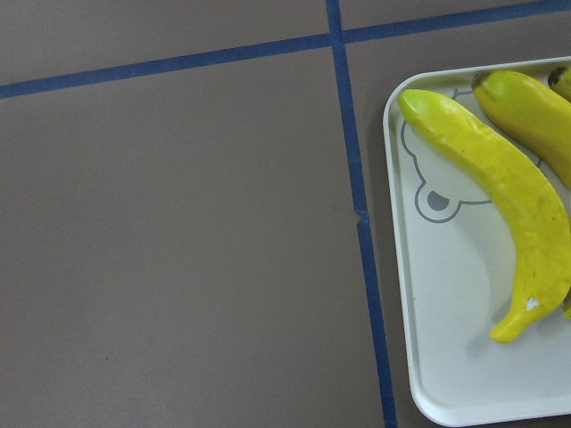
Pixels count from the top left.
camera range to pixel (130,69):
317 mm
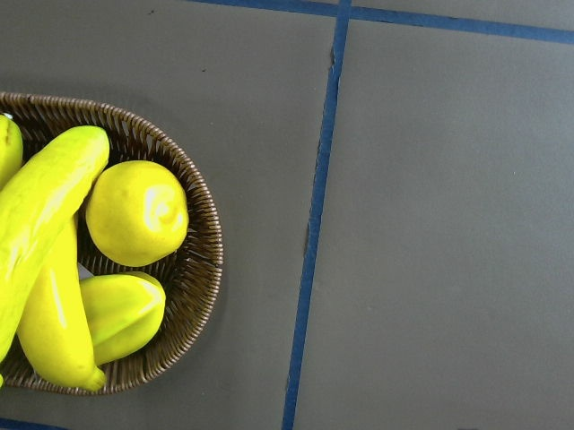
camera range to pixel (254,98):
349 mm
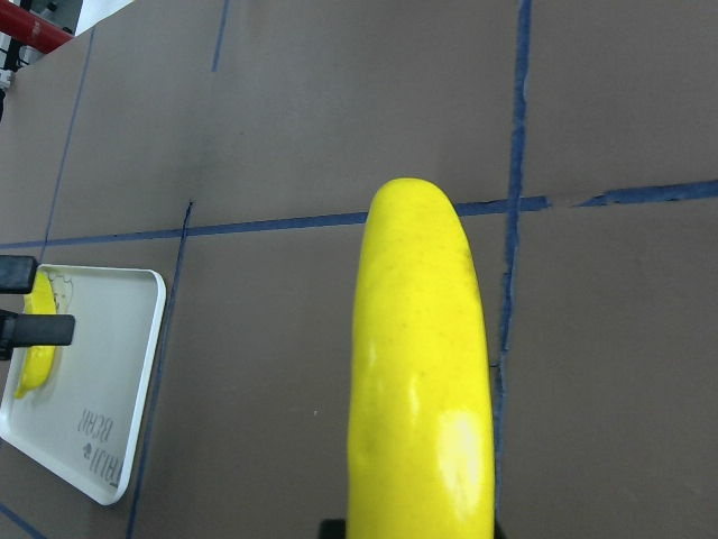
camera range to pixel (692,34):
317 mm
